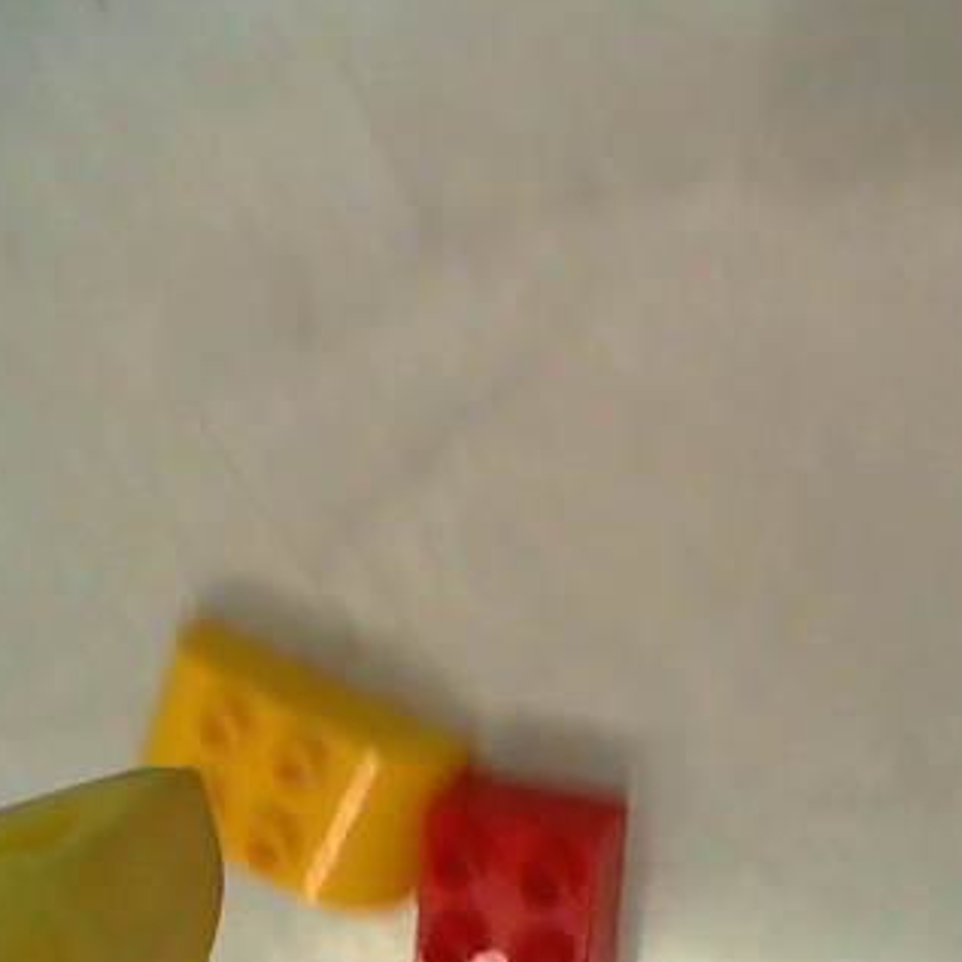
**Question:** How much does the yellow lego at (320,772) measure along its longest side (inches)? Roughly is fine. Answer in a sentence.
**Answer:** From one end to the other, the yellow lego at (320,772) is roughly 2 inches.

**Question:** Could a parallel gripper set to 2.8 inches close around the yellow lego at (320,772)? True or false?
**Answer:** true

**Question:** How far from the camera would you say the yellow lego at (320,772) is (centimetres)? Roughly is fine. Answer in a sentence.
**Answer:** The yellow lego at (320,772) is at a depth of 21 centimetres.

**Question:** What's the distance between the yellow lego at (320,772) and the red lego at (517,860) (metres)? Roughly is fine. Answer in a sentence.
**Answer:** The vector from the yellow lego at (320,772) to the red lego at (517,860) has a length of 0.04 metres.

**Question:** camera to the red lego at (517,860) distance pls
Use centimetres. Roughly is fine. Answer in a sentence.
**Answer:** The red lego at (517,860) appears at a camera distance of 20 centimetres.

